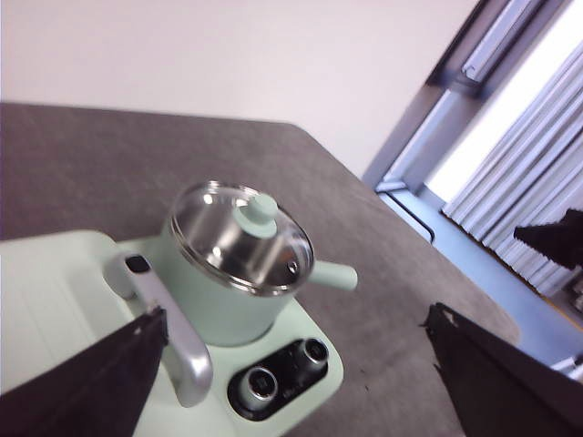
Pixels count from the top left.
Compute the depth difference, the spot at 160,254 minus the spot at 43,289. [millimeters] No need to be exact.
Just about 67 mm.
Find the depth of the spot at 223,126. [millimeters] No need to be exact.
The depth is 938 mm.
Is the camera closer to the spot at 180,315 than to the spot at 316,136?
yes
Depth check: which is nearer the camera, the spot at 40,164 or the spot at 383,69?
The spot at 40,164, by the look of it.
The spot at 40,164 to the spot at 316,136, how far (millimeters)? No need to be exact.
That's roughly 870 mm.
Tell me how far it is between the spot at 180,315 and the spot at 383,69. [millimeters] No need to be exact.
Close to 1166 mm.
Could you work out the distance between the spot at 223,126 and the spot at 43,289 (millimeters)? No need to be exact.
approx 661 mm
